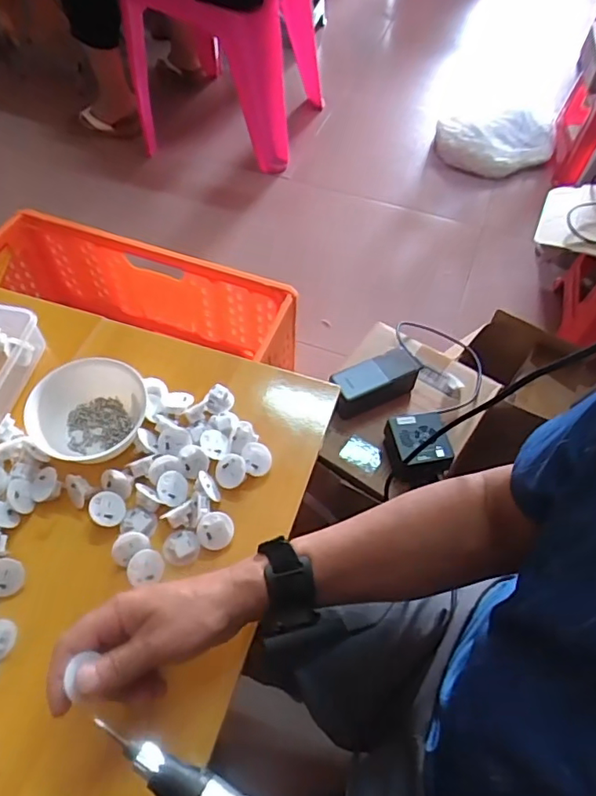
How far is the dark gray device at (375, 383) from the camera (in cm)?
84.1
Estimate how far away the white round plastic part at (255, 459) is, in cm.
55.6
